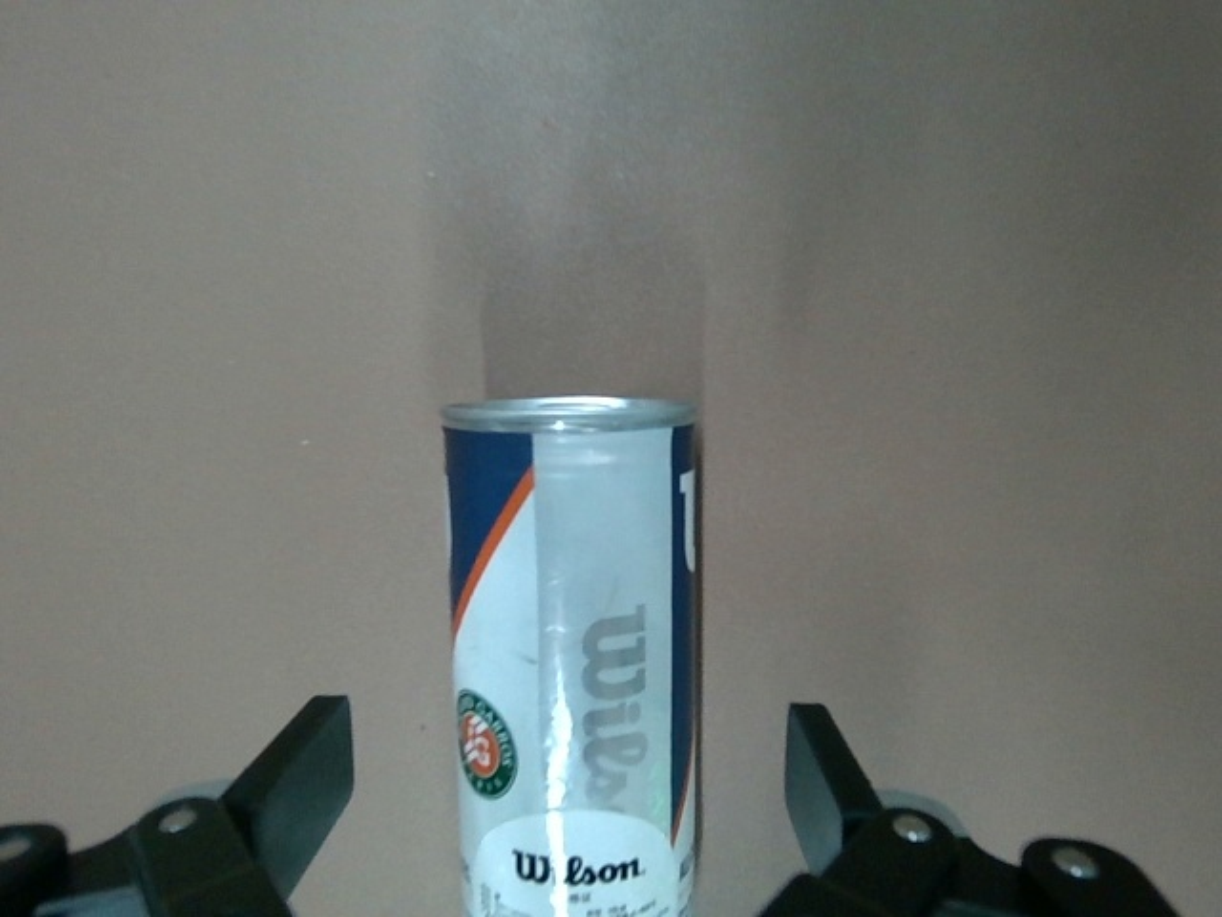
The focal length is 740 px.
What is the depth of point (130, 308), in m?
0.25
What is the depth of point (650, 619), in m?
0.19
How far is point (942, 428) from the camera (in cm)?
25.1
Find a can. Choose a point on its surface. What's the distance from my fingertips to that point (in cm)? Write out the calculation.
Where the fingertips would meet: at (570, 746), depth ≈ 16.4 cm
Can: at (569, 488), depth ≈ 18.5 cm
Ahead = object depth − fingertip depth = 18.5 − 16.4 = 2.1 cm
Right of the fingertips ≈ -0.1 cm
Down from the fingertips ≈ -5.7 cm
Total distance = √(ahead² + right² + down²) = √(2.1² + (-0.1)² + (-5.7)²) = 6.1 cm
